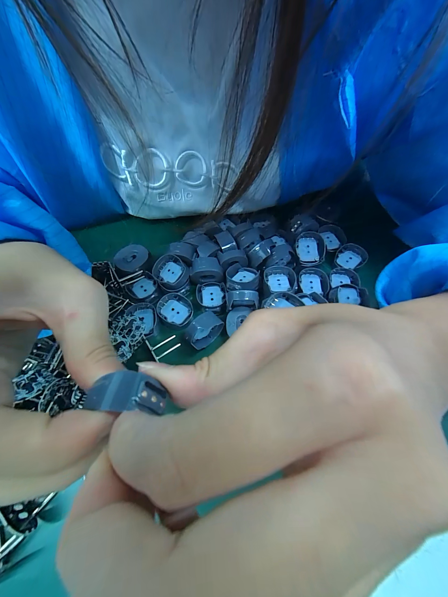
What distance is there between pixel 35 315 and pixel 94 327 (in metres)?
0.02

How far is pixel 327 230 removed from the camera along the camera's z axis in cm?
22.8

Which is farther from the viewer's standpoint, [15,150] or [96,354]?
[15,150]

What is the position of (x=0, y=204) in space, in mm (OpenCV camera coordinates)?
(-110, -46, 114)

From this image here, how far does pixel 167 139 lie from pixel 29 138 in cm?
9.1

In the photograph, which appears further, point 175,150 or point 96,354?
point 175,150

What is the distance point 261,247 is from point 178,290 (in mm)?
78

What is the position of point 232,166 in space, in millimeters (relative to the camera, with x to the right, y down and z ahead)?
(6, -98, 173)

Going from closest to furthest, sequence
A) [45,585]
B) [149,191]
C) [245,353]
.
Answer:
[245,353] < [45,585] < [149,191]

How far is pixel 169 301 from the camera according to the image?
0.19 m

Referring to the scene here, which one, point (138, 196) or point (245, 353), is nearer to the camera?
point (245, 353)

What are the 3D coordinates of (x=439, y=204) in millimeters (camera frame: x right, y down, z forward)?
(151, -66, 163)

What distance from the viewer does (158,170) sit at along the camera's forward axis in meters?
0.19

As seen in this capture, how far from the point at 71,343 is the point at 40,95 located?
154mm

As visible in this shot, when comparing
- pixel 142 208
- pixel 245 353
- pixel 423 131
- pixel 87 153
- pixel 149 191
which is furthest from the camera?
pixel 142 208

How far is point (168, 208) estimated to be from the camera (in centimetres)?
21.2

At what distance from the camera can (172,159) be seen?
7.18 inches

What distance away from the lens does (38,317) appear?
92mm

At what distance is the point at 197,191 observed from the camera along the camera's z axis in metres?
0.20

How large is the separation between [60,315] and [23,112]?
0.14m

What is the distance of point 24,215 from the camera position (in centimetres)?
12.1

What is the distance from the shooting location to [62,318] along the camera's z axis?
9.6cm

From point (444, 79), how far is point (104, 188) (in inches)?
9.11
